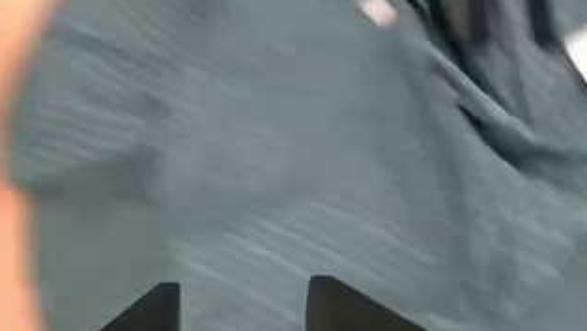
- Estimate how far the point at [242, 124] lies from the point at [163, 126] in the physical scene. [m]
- 0.04m
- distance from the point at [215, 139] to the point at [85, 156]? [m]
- 0.08m
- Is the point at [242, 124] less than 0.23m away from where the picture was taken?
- no
